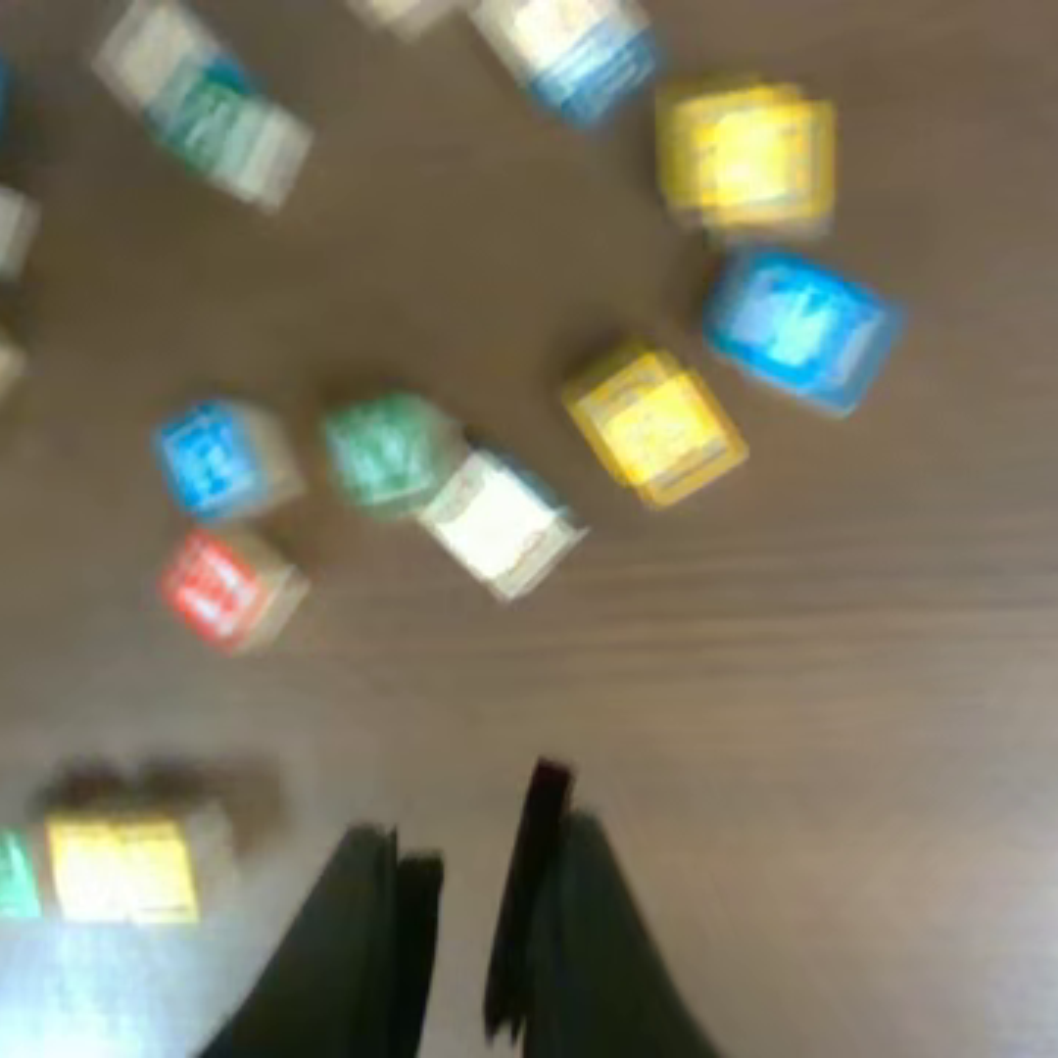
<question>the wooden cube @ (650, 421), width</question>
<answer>roughly 36 millimetres</answer>
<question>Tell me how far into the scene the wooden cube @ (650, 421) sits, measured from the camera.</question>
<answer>roughly 275 millimetres</answer>
